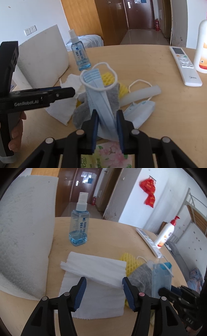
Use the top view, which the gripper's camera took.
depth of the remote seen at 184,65 18.8 cm
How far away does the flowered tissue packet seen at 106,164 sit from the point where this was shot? 8.9 cm
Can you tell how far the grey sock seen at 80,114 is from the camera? 15.4 cm
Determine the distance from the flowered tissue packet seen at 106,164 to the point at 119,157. 1.7 cm
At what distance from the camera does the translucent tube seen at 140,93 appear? 17.8 cm
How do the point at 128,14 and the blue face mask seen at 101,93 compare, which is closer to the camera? the blue face mask seen at 101,93
